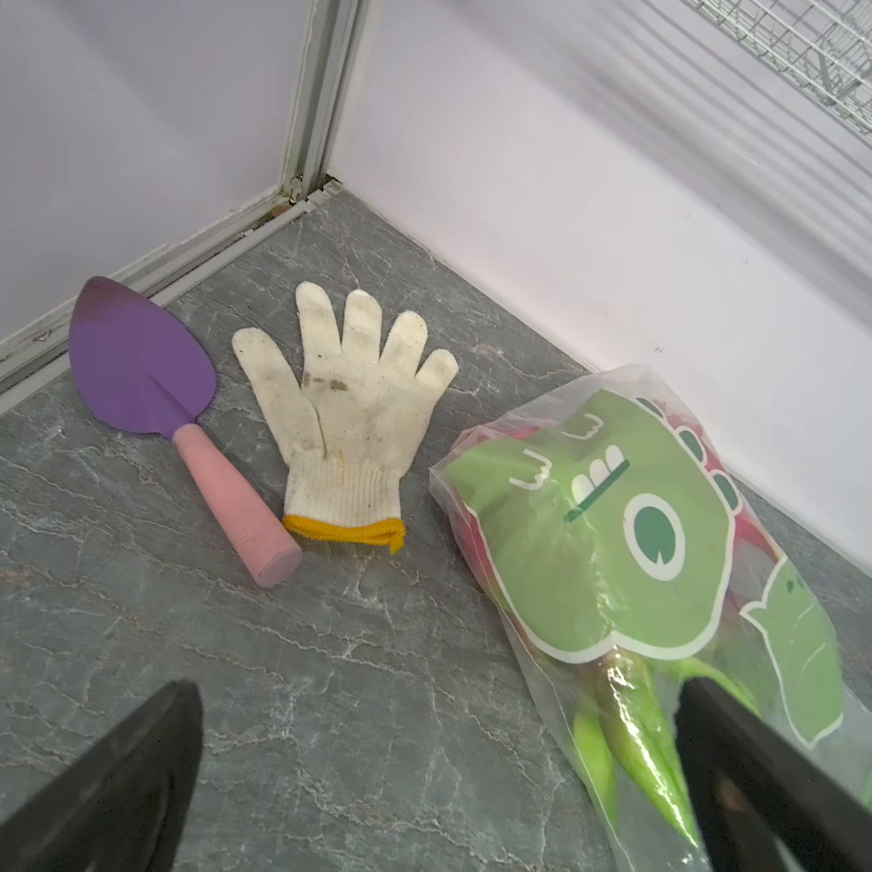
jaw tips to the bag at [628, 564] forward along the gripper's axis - 14 centimetres
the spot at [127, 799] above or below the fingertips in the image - below
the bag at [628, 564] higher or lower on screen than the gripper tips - higher
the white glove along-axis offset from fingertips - 24 centimetres
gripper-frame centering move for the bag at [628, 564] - right by 11 centimetres, down by 9 centimetres
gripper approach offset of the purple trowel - 22 centimetres
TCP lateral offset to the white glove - left by 6 centimetres
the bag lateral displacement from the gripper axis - right by 11 centimetres
